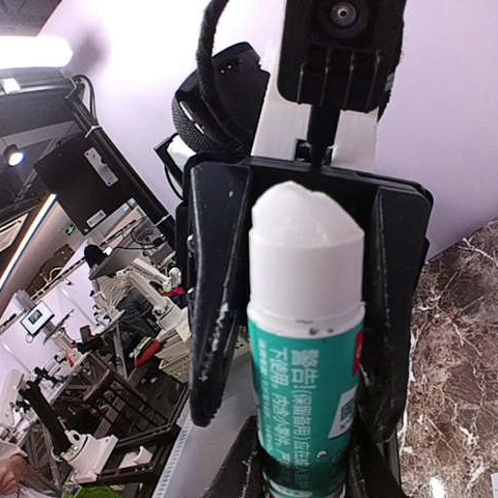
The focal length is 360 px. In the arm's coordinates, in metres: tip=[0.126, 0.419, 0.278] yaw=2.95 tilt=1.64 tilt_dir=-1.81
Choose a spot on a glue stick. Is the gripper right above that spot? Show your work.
Glue stick: at (307, 363)
Spot straight below the gripper: (304, 430)
Gap right in the picture ~ 0.024 m
Gap up in the picture ~ -0.019 m, after correcting for the viewing angle (in raw pixels, the point is above the landing spot)
Picture right, in the arm's axes = (cos(yaw), sin(yaw)) = (cos(2.95), sin(2.95)) = (-0.982, 0.190)
Picture up, in the arm's axes = (-sin(yaw), cos(yaw)) = (-0.190, -0.982)
Move = gap right * picture right + gap up * picture up = 0.024 * (-0.982, 0.190) + (-0.019) * (-0.190, -0.982) = (-0.020, 0.023) m
Goal = tip + move = (0.126, 0.419) + (-0.020, 0.023) = (0.106, 0.442) m
Length of the move = sqrt((-0.020)**2 + 0.023**2) = 0.030 m
Lined up (within 0.02 m)? 0.030 >= 0.02, so no
